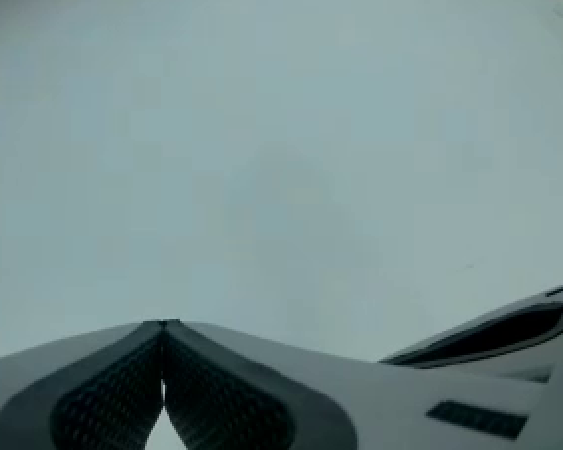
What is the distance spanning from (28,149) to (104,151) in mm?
237

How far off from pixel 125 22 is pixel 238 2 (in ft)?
1.21

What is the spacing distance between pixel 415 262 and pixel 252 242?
13.13 inches

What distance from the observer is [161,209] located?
0.59 m

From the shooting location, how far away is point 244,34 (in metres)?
0.74

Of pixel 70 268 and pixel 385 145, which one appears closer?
pixel 70 268

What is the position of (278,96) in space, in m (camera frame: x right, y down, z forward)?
(0.006, -0.307, 0.702)

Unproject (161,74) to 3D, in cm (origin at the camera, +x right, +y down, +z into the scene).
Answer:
(-29.4, -40.0, 68.0)

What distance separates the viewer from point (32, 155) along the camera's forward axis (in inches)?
22.42

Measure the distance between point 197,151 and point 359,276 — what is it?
427 mm

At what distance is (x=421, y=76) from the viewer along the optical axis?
2.531ft

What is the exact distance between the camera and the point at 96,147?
0.60 m

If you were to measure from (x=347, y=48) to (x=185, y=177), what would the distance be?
0.56m

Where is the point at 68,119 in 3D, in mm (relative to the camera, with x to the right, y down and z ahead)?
(-543, -273, 610)

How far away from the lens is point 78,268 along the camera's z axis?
532 millimetres

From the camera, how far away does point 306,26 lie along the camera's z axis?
0.77m

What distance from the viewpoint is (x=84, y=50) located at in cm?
67.2

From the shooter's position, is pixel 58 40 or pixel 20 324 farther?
pixel 58 40

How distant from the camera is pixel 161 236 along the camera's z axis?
0.58 metres

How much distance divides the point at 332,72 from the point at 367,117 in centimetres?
15.2
